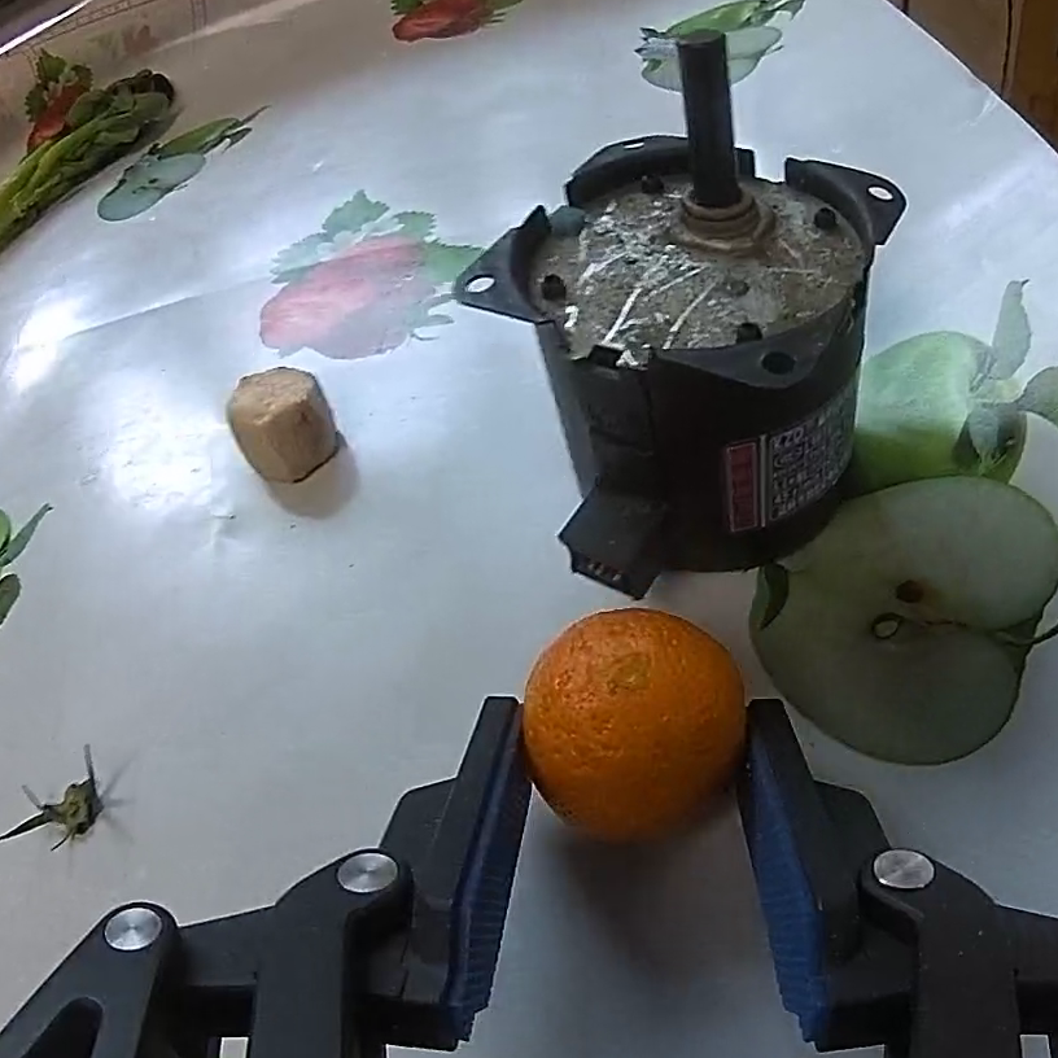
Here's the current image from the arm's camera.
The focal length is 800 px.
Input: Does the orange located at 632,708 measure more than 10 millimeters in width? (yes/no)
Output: Yes.
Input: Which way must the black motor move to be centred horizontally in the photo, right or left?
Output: Left.
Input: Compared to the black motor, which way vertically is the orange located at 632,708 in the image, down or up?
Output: Down.
